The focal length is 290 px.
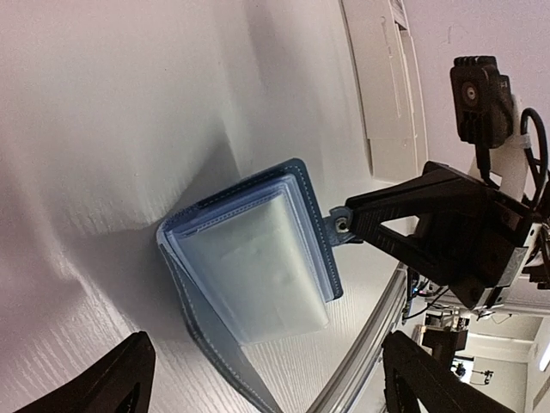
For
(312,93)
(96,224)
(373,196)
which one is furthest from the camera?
(312,93)

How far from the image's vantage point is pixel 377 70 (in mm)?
302

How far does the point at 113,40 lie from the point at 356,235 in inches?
6.37

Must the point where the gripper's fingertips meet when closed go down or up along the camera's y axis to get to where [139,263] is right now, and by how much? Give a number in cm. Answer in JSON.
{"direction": "up", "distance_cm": 2.3}

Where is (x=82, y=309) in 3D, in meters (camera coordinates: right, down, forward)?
(-0.082, 0.048, 0.107)

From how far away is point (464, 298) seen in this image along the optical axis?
0.142m

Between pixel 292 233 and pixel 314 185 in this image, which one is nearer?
pixel 292 233

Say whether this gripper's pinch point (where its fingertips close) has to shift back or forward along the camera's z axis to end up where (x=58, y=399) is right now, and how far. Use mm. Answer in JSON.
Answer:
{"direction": "back", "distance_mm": 45}

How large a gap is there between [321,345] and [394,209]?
0.200 meters

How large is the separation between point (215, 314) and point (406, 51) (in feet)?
1.296

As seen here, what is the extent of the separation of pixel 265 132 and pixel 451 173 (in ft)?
0.416

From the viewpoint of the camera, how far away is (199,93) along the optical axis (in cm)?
15.3

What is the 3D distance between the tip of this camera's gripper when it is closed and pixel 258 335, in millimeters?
67

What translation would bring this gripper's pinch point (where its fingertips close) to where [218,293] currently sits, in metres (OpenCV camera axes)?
(-0.025, -0.005, 0.052)

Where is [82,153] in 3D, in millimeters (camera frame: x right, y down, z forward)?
(-78, -20, 106)

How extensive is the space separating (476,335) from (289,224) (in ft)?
17.952

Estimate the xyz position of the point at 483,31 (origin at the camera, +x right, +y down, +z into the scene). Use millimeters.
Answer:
(506, -396, 474)

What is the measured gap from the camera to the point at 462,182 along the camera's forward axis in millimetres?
147

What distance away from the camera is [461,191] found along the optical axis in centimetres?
14.1

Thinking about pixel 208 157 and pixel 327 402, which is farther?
pixel 327 402

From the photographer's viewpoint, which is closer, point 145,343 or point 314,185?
point 145,343

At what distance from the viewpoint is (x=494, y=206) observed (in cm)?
13.6

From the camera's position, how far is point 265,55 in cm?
19.5

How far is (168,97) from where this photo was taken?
0.138 metres

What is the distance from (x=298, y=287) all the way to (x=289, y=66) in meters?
0.167

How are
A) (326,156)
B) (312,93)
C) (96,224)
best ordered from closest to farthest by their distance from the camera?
(96,224) → (312,93) → (326,156)

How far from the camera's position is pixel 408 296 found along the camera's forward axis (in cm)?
55.4
